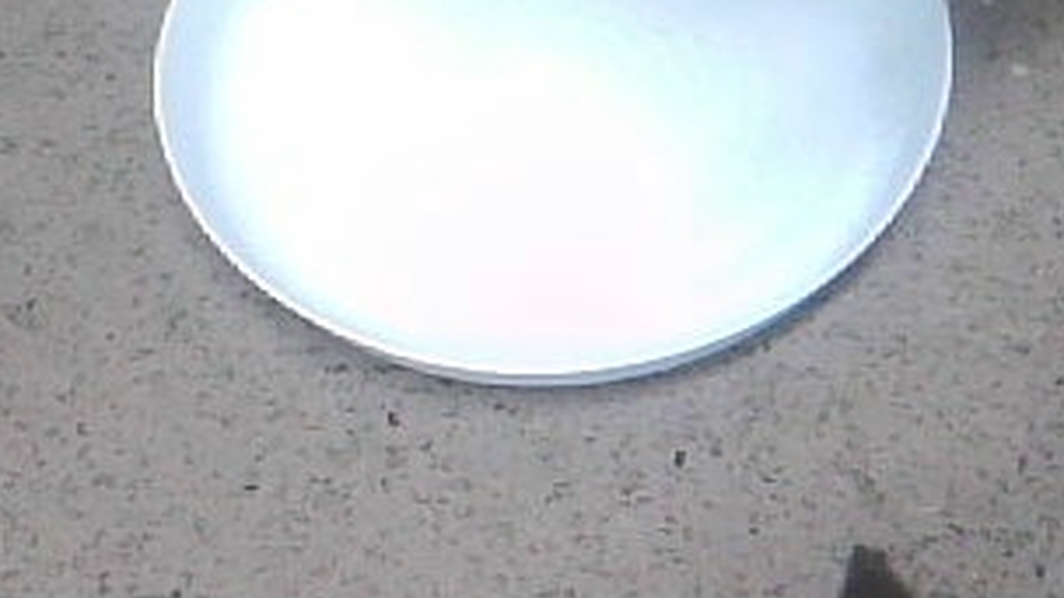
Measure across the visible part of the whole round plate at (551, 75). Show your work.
Real span ≈ 18.1 cm
Edges: (155, 78), (946, 78)
Apparent span = 946 - 155 = 791 px
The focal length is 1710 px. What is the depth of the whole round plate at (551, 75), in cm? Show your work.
Distance from the camera = focal length · real span / apparent span = 1710 · 18.1 / 791 = 39.1 cm
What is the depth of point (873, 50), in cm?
40.2
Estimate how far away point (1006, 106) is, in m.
0.402
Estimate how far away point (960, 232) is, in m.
0.383
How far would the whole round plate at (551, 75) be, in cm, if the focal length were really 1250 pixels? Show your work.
Distance from the camera = focal length · real span / apparent span = 1250 · 18.1 / 791 = 28.6 cm
